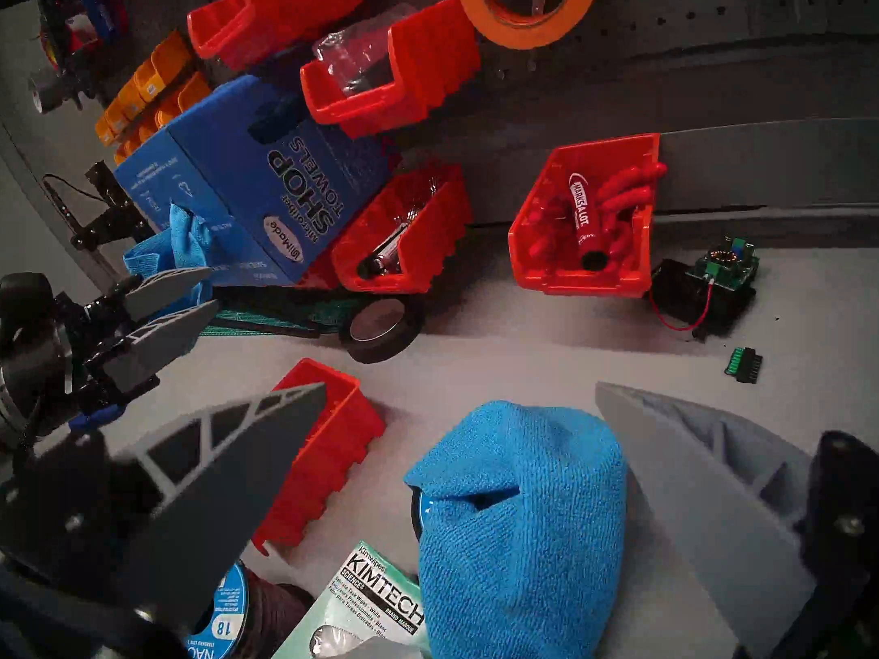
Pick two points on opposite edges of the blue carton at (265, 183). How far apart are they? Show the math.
Physical span ≈ 17.9 cm
Edge pixels: (189, 110), (328, 244)
Apparent span = √((328 - 189)² + (244 - 110)²) = 193 px
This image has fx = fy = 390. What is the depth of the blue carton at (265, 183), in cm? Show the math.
Depth = focal length × physical span / apparent span = 390 × 17.9 / 193 = 36.2 cm
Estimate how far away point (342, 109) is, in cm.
31.3
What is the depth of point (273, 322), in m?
0.663
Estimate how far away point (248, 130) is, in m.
0.341
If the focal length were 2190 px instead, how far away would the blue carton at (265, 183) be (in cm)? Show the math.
Depth = focal length × physical span / apparent span = 2190 × 17.9 / 193 = 203.1 cm
